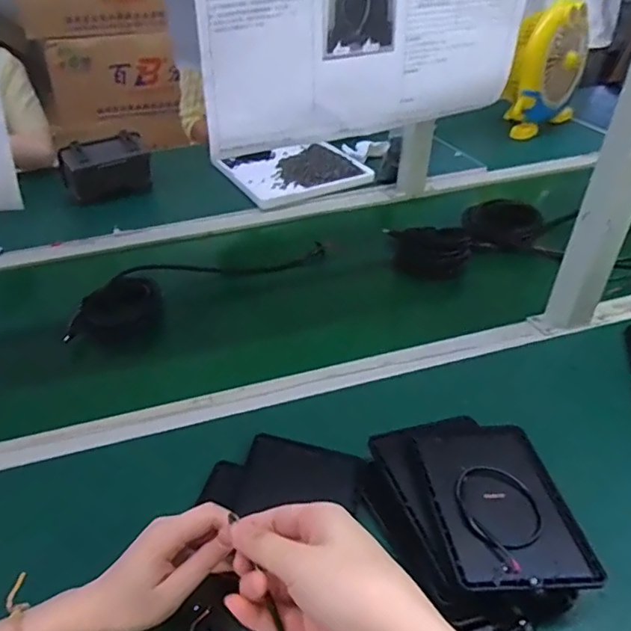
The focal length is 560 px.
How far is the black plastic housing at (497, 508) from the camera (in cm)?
50.6
